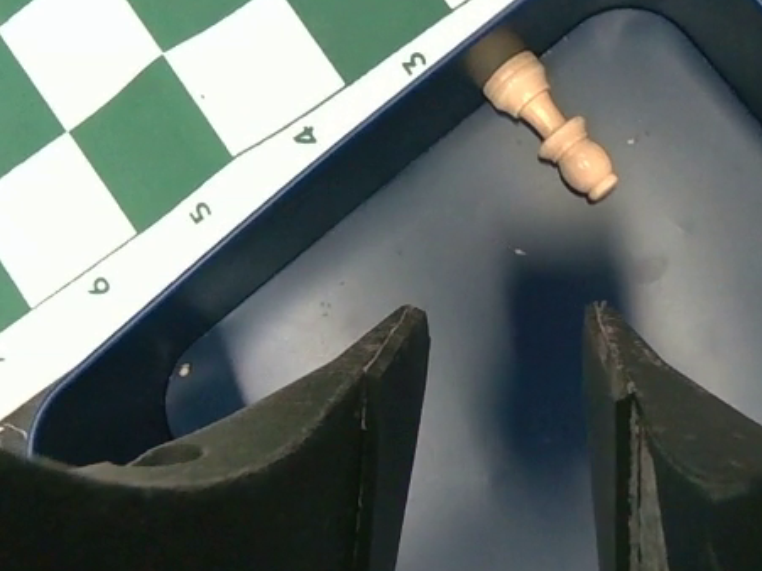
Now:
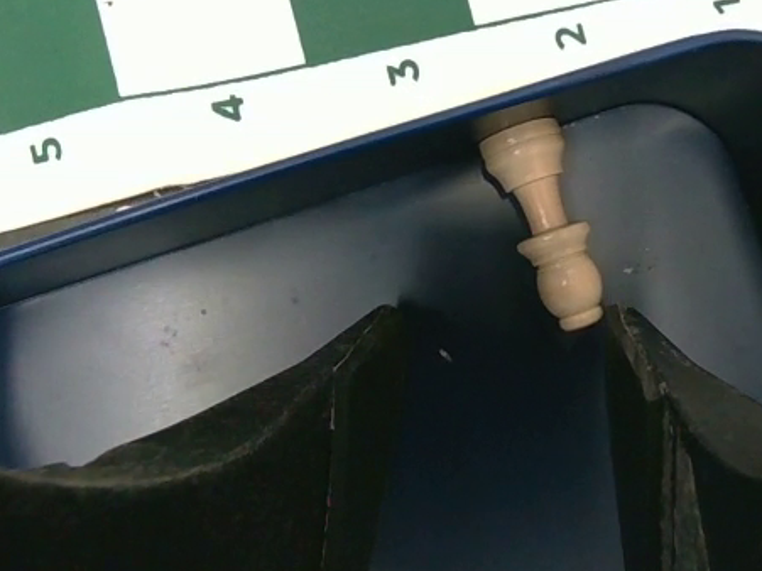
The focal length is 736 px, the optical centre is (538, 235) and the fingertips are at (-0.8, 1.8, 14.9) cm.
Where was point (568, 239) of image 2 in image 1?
[569, 131]
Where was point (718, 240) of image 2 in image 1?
[692, 93]
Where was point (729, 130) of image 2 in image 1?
[663, 7]
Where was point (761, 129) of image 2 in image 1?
out of view
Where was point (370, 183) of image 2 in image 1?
[420, 148]
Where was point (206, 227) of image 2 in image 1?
[321, 219]
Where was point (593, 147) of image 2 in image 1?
[570, 61]
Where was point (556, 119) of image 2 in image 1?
[531, 50]
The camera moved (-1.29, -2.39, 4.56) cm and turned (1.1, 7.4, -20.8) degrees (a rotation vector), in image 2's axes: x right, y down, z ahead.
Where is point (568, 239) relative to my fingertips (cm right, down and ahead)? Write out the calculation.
Same point in image 1: (569, 131)
Lens distortion: small
Corrected for the turn = (569, 131) rotated by (-1.1, -7.4, 20.8) degrees = (508, 146)
Disparity in y = 146 - 239 = -93 px
Pixels from centre = 146 - 235 = -89 px
Depth = (focal length * move down - pixels from centre * move ahead) / disparity = (736 * (-2.39) - (-89) * 4.56) / (-93) = (-1759.04 - (-405.84)) / (-93) = -1353.2 / (-93) = 14.6 cm
Right of the camera = (x - centre x) * depth / focal length = (568 - 538) * 14.6 / 736 = 0.6 cm
Down from the camera = (y - centre y) * depth / focal length = (239 - 235) * 14.6 / 736 = 0.1 cm
Offset = (right, down, depth) - fingertips = (0.6, 0.1, 14.6) - (-0.8, 1.8, 14.9) = (1.4, -1.7, -0.3) cm
Between the fingers? maybe
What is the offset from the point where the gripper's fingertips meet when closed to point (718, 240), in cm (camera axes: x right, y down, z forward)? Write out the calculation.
Same point in image 1: (692, 93)
Lens distortion: small
Corrected for the turn = (692, 93) rotated by (-1.1, -7.4, 20.8) degrees = (633, 156)
Disparity in x = 633 - 718 = -85 px
Pixels from centre = 633 - 538 = 95 px
Depth = (focal length * move right - pixels from centre * move ahead) / disparity = (736 * (-1.29) - 95 * 4.56) / (-85) = (-949.44 - 433.2) / (-85) = -1382.64 / (-85) = 16.3 cm
Right of the camera = (x - centre x) * depth / focal length = (718 - 538) * 16.3 / 736 = 4.0 cm
Down from the camera = (y - centre y) * depth / focal length = (240 - 235) * 16.3 / 736 = 0.1 cm
Offset = (right, down, depth) - fingertips = (4.0, 0.1, 16.3) - (-0.8, 1.8, 14.9) = (4.8, -1.7, 1.4) cm
Between the fingers? no
